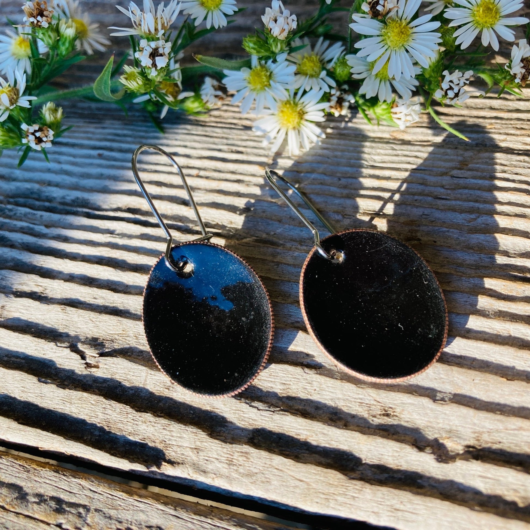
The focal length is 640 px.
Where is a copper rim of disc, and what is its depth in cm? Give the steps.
Pixel: (270, 337)
Edge pixels: (192, 240), (235, 394)
Apparent size = √((235 − 192)² + (394 − 240)²) = 160 px
Physical size ≈ 2.4 cm
Distance = focal length × physical size ÷ apparent size = 640 × 2.4 ÷ 160 = 9.6 cm
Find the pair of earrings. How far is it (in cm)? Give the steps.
Pixel: (335, 304)
Edge pixels: (145, 302), (445, 308)
Apparent size = √((445 − 145)² + (308 − 302)²) = 300 px
Physical size ≈ 4.6 cm
Distance = focal length × physical size ÷ apparent size = 640 × 4.6 ÷ 300 = 9.8 cm
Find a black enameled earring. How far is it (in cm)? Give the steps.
Pixel: (206, 310)
Edge pixels: (150, 145), (233, 393)
Apparent size = √((233 − 150)² + (393 − 145)²) = 262 px
Physical size ≈ 4.1 cm
Distance = focal length × physical size ÷ apparent size = 640 × 4.1 ÷ 262 = 10.0 cm
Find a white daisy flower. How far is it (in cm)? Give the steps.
Pixel: (293, 121)
Edge pixels: (263, 141), (327, 102)
Apparent size = √((327 − 263)² + (141 − 102)²) = 75 px
Physical size ≈ 1.4 cm
Distance = focal length × physical size ÷ apparent size = 640 × 1.4 ÷ 75 = 11.9 cm
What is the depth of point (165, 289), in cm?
10.1
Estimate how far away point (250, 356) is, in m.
0.096
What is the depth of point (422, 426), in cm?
9.0
